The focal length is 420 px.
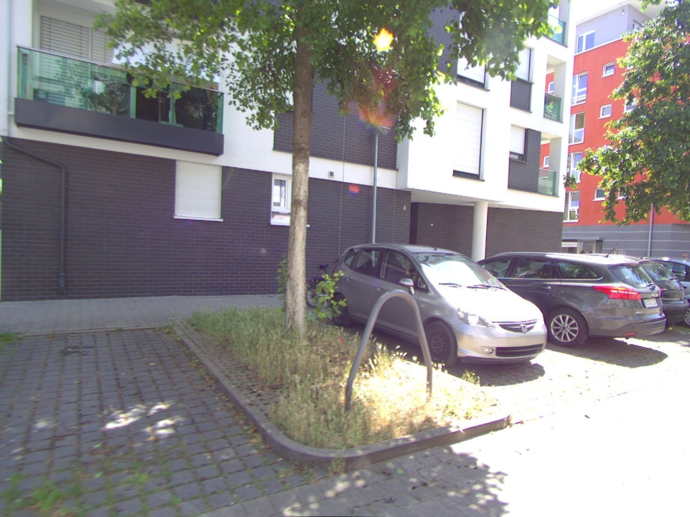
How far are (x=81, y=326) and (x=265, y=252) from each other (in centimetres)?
521

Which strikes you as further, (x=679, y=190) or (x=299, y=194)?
(x=679, y=190)

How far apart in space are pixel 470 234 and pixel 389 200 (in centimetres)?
405

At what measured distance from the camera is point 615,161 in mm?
12445

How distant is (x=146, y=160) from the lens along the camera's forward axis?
9.17m

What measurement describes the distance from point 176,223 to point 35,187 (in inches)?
107

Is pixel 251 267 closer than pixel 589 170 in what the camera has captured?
Yes

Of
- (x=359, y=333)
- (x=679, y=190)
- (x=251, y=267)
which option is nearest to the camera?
(x=359, y=333)

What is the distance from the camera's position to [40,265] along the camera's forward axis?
8.23m

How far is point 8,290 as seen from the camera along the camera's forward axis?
8.00 m

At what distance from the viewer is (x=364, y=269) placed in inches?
303

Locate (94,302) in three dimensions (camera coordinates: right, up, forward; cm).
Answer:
(-488, -82, 813)

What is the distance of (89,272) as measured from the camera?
8704 millimetres

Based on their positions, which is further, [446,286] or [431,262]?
[431,262]

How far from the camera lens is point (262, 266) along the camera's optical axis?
10.8m

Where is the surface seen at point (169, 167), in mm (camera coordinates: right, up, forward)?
(-3951, 1974, 9452)

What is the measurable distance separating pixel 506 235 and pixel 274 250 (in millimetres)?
10340

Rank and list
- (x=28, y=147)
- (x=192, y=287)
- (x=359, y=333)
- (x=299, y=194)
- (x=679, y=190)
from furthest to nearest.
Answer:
(x=679, y=190) → (x=192, y=287) → (x=28, y=147) → (x=359, y=333) → (x=299, y=194)

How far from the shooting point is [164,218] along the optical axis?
9.44 metres

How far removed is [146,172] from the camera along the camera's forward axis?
9.20m

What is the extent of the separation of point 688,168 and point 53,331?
1486 centimetres

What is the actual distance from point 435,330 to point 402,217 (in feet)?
26.3

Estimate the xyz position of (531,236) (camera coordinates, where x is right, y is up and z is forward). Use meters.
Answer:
(7.56, 0.86, 17.44)
